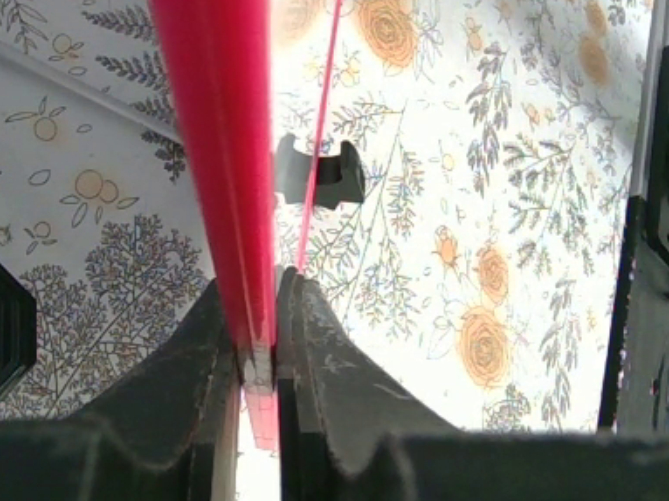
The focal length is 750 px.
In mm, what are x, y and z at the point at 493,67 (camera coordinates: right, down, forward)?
(94, -110, 450)

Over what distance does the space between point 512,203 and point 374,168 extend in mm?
112

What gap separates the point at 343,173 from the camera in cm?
29.2

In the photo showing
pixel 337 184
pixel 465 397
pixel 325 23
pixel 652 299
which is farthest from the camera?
pixel 652 299

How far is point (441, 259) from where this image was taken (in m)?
0.382

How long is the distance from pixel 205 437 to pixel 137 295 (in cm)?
19.2

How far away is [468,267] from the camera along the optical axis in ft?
1.304

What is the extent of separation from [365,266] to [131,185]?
120 millimetres

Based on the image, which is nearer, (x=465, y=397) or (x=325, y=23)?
(x=325, y=23)

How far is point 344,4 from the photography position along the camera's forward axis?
0.368 m

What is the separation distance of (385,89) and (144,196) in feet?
0.506

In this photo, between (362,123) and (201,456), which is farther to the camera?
(362,123)

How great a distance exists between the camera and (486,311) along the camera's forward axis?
0.400m

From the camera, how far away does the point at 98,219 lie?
0.258 m

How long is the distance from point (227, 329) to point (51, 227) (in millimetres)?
159

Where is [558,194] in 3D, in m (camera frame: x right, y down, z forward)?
(0.136, -0.035, 0.471)

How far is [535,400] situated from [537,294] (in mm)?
59

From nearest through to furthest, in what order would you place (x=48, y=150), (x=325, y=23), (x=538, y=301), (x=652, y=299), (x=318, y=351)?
(x=318, y=351) → (x=48, y=150) → (x=325, y=23) → (x=538, y=301) → (x=652, y=299)

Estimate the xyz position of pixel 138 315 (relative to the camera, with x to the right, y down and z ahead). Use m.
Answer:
(-0.070, 0.023, 0.262)

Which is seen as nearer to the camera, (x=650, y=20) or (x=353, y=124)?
(x=353, y=124)

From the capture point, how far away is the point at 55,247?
0.803 feet

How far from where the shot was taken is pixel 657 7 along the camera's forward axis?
0.639 meters

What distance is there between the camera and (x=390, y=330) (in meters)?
0.348
